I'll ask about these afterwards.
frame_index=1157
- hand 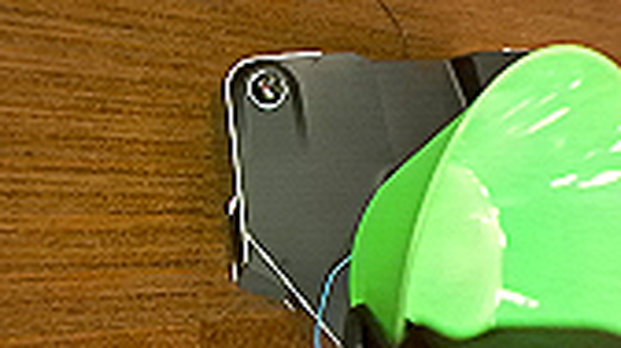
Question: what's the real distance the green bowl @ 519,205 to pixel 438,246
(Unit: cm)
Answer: Around 5.2 cm.

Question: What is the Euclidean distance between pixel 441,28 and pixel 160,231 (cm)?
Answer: Looks like 89.1 cm.

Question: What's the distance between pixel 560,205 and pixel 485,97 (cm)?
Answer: approx 8.3 cm

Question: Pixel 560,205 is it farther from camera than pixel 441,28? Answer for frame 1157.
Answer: no

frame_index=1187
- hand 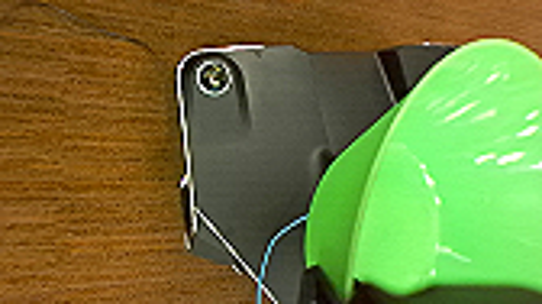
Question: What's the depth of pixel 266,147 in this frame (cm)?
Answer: It's about 48.3 cm away.

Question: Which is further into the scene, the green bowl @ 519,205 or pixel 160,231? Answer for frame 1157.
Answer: The farther one is pixel 160,231.

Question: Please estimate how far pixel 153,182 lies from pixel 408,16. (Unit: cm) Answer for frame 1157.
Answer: About 77.3 cm apart.

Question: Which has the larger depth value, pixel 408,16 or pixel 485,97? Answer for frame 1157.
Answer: Pixel 408,16, I'd say.

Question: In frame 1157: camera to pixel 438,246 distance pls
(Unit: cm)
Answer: It's about 18.1 cm away.

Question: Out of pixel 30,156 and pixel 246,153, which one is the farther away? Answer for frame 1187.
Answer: Pixel 30,156 sits farther back.

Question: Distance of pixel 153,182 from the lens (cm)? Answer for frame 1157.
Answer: 69.8 cm, roughly.

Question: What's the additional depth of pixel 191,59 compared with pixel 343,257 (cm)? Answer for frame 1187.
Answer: By about 32.6 cm.

